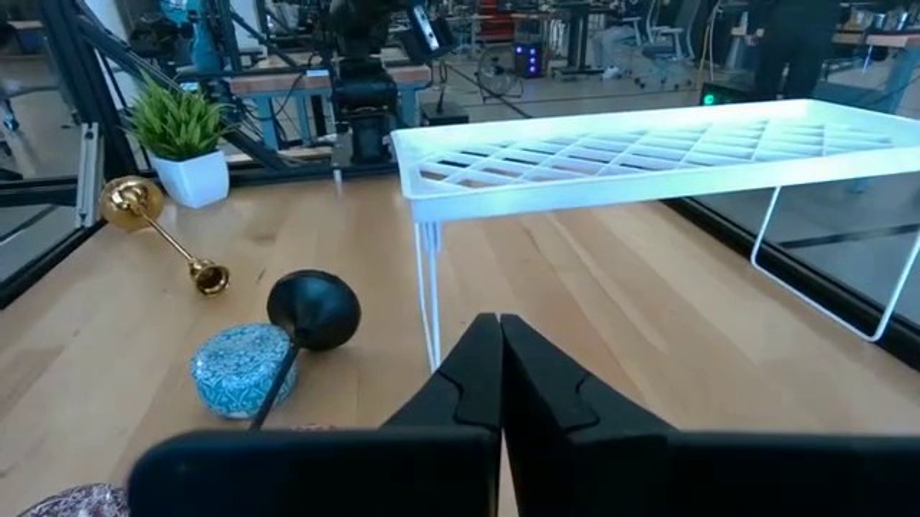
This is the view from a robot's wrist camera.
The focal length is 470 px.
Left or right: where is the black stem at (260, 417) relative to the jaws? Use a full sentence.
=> Aligning the TCP with the black stem at (260, 417) requires a shift to the left.
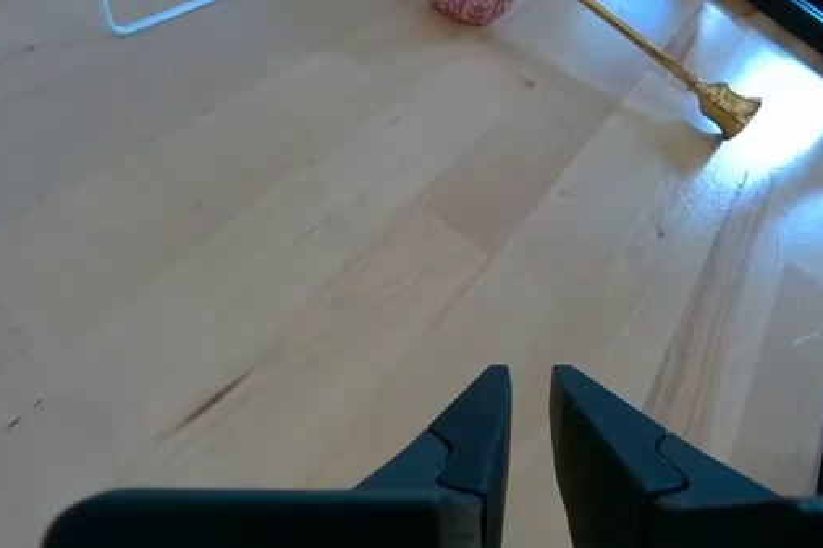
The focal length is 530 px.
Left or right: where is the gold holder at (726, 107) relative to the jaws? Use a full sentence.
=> Aligning the TCP with the gold holder at (726, 107) requires a shift to the right.
